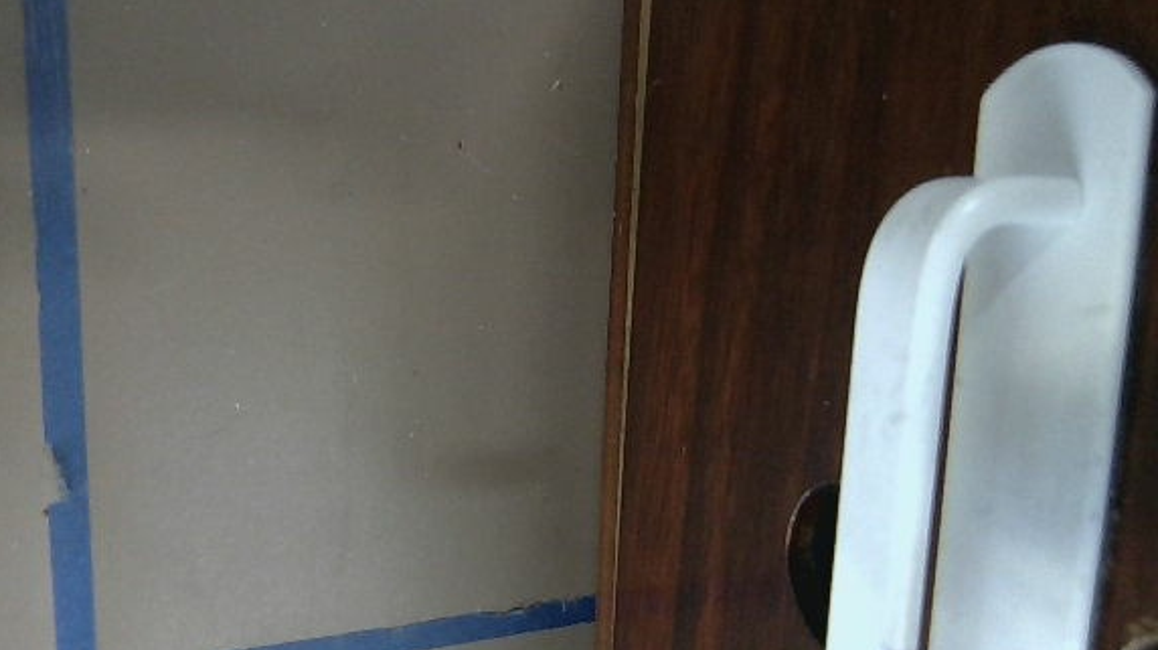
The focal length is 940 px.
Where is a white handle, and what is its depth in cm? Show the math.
Position in the image: (1039, 231)
Endpoints: (846, 419), (1110, 451)
Apparent span = sqrt((1110 - 846)**2 + (451 - 419)**2) = 266 px
Real span ~ 3.9 cm
Depth = focal length * real span / apparent span = 940 * 3.9 / 266 = 13.8 cm
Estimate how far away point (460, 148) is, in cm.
27.9
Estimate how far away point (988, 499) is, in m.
0.154
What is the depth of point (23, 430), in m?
0.245
